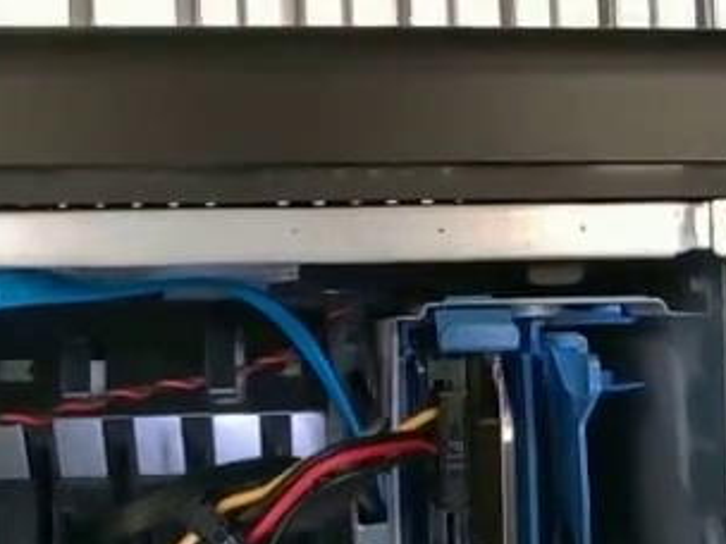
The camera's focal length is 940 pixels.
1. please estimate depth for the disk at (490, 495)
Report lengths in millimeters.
200 millimeters.
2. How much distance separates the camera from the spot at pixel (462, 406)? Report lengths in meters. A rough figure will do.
0.20 meters.
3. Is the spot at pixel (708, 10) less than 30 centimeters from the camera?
No.
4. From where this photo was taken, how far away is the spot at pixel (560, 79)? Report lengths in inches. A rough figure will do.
7 inches.
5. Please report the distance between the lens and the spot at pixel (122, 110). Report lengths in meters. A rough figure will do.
0.18 meters.
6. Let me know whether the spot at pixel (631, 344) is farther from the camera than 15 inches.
No.
